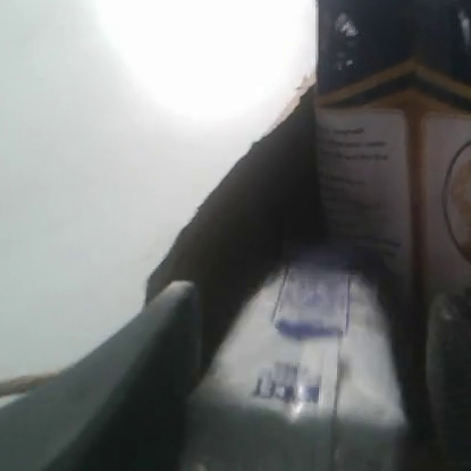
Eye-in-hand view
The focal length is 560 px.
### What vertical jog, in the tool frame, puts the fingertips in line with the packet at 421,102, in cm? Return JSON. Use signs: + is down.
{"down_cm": -3.6}

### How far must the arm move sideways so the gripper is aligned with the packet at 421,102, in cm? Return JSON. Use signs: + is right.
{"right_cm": 3.2}

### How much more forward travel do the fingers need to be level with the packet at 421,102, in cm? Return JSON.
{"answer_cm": 5.9}

